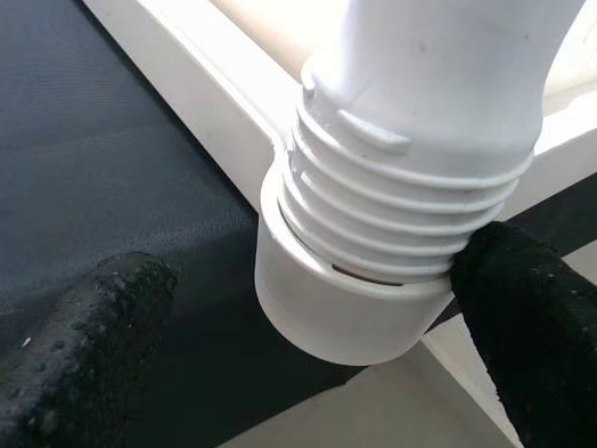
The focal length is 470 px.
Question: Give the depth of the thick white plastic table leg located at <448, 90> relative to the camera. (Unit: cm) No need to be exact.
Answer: 7 cm or so.

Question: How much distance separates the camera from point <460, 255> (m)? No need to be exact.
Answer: Approximately 0.09 m.

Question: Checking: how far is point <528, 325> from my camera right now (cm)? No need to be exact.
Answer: Roughly 7 cm from the viewpoint.

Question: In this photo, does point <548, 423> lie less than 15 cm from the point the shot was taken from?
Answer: yes

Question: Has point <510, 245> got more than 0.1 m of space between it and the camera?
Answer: no

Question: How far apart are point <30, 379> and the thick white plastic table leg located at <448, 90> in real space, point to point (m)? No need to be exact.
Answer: The distance is about 0.07 m.

